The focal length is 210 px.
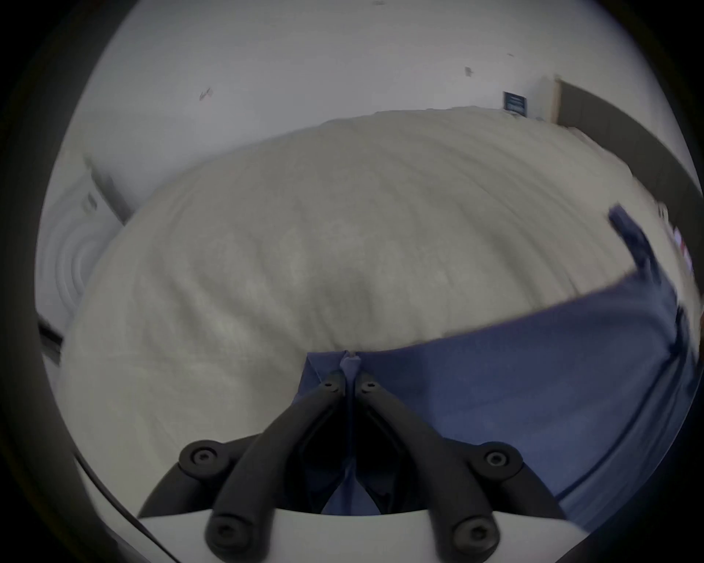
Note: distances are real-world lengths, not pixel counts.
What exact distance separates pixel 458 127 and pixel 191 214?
52.7 cm

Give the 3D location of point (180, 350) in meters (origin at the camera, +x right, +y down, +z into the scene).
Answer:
(-0.124, 0.049, 0.111)

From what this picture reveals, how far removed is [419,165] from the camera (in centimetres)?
21.2

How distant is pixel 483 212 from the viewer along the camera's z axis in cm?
15.1

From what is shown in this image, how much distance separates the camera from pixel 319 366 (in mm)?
100

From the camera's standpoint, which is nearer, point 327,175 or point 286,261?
point 286,261

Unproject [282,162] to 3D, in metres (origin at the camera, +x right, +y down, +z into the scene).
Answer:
(-0.111, -0.190, 0.283)

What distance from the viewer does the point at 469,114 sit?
1.432 ft

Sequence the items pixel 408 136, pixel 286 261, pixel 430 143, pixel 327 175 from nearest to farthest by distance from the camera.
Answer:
pixel 286 261 → pixel 327 175 → pixel 430 143 → pixel 408 136

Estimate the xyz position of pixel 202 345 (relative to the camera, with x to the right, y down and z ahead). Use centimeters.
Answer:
(-10.1, 4.3, 11.2)

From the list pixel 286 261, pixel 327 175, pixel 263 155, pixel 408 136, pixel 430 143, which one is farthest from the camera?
pixel 263 155

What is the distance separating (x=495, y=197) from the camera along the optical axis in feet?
0.53

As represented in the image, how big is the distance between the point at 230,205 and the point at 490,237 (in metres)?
0.28

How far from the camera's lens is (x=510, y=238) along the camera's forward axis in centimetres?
13.1

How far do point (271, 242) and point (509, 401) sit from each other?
19.2 centimetres

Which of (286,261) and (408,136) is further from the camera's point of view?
(408,136)

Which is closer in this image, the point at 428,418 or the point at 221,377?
the point at 428,418

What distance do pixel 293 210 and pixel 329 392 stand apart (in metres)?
0.16

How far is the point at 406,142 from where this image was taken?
0.878ft

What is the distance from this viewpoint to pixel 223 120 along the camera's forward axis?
0.49 m

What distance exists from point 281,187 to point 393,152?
6.16 inches

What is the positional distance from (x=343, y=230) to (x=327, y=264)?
3.5 cm

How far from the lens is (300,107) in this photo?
533 mm
